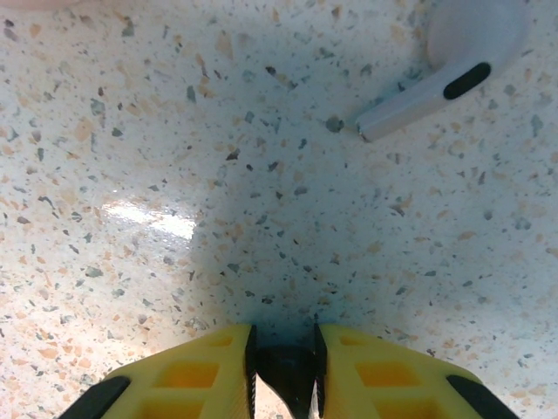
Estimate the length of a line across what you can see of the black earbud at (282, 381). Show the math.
Physical size: about 1.3 cm
Endpoints: (264, 381), (314, 381)
Size in the image = 314 - 264 = 50 px
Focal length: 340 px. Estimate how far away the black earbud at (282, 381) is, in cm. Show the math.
Distance = focal length * physical size / size in the image = 340 * 1.3 / 50 = 8.8 cm
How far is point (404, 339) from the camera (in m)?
0.091
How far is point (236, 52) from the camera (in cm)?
6.8
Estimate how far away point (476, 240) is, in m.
0.081
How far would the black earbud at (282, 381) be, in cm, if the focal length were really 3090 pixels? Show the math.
Distance = focal length * physical size / size in the image = 3090 * 1.3 / 50 = 80.3 cm
